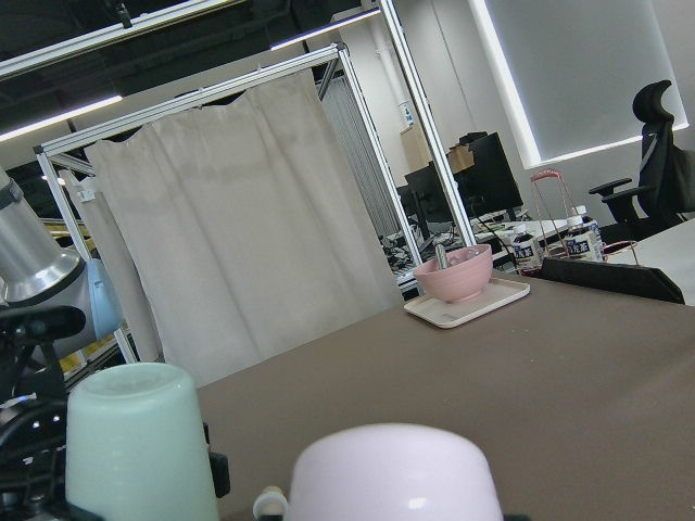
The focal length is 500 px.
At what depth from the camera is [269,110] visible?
192.3 cm

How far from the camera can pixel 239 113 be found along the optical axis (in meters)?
1.925

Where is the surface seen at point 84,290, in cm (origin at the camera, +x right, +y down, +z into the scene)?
(-39.3, 4.7, 74.5)

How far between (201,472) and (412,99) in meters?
1.239

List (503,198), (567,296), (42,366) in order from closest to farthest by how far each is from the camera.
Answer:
1. (42,366)
2. (567,296)
3. (503,198)

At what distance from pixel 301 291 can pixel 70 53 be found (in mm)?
1066

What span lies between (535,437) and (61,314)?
49.0 centimetres

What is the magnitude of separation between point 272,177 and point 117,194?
0.577 metres

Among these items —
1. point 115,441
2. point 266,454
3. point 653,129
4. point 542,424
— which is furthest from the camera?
point 653,129

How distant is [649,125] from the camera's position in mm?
2707

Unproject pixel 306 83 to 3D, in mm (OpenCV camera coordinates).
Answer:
(-163, -684, 1952)

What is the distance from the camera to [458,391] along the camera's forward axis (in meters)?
0.740

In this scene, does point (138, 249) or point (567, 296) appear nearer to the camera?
point (567, 296)

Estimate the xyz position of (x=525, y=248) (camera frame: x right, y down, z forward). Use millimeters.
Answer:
(426, -26, 1214)

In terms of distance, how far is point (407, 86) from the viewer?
138.2cm

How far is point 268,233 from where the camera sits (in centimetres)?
191.8

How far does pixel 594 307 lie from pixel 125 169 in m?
1.673

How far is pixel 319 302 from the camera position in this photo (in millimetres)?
1938

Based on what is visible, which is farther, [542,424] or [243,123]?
[243,123]

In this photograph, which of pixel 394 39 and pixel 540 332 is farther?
pixel 394 39

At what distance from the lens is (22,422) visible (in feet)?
1.110

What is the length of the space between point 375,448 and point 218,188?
6.101 ft

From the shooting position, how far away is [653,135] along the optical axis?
2.683m
